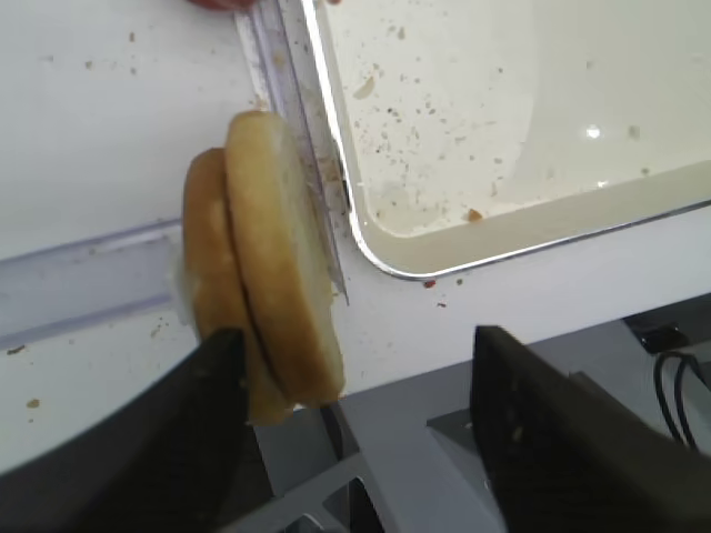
> In this picture, how far from the camera is pixel (328,493)?
about 392 millimetres
> Length of the straight line joining pixel (642,39) and the tray at (501,122)?
about 68 millimetres
> How far away does pixel (679,292) sit from the point where this was shot?
about 276 millimetres
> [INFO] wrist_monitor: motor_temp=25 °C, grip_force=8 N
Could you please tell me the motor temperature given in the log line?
25 °C
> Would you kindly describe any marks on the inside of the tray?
It is dotted with small brownish specks and crumbs.
> Which has the larger depth value, pixel (260,379) or the tray at (501,122)?
the tray at (501,122)
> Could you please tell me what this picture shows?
Two pieces of what looks like bread stand on edge between dark gripper fingers, beside a pale tray on a white surface.
